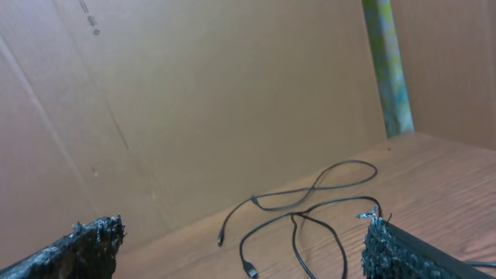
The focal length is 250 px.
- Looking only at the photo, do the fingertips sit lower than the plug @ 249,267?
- No.
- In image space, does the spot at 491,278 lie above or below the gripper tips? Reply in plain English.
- The spot at 491,278 appears below the gripper tips in the 2D image.
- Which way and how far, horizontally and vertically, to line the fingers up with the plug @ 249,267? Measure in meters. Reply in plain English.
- 0.004 m right and 0.325 m down to line up with the plug @ 249,267.
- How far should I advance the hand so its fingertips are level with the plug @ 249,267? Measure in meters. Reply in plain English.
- About 0.239 m, forward only.
